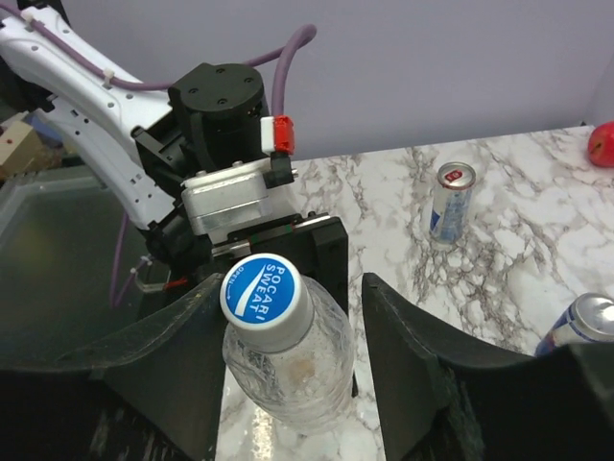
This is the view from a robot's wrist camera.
Operator: Using depth, how far is the point at x=173, y=250 from the point at x=23, y=357?
A) 0.501 meters
B) 0.787 meters
C) 0.319 meters
D) 0.203 meters
Robot: C) 0.319 meters
Operator: What depth would a depth sensor at the camera report for the point at x=531, y=168?
A) 0.347 meters
B) 0.700 meters
Robot: B) 0.700 meters
Operator: How far is the point at x=173, y=250 from where the picture was taken?
A) 1.226 meters
B) 0.549 meters
C) 0.821 meters
D) 0.368 meters
Robot: B) 0.549 meters
Operator: Compare the point at x=544, y=248 with the point at x=364, y=160: which one is closer to the camera?
A) the point at x=544, y=248
B) the point at x=364, y=160
Robot: A) the point at x=544, y=248
Operator: Depth reading at the point at x=408, y=188?
A) 0.509 meters
B) 0.363 meters
C) 0.259 meters
D) 0.714 meters
Robot: D) 0.714 meters
Operator: Camera-to-point at x=296, y=114 range?
A) 0.768 meters
B) 0.380 meters
C) 1.555 meters
Robot: A) 0.768 meters
